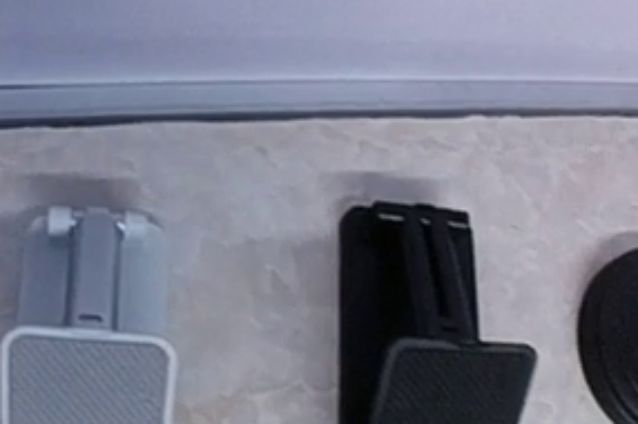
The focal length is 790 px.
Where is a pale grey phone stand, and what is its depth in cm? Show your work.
Location: (88, 358)
Edges: (1, 373), (172, 385)
Size in pixels = √((172 - 1)² + (385 - 373)²) = 171 px
Real size ≈ 6.4 cm
Distance from the camera = focal length × real size / size in pixels = 790 × 6.4 / 171 = 29.6 cm
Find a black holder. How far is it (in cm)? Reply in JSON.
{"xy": [429, 398], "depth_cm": 30.3}
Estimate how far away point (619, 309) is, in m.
0.374
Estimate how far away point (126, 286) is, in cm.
33.6
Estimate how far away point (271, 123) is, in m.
0.412
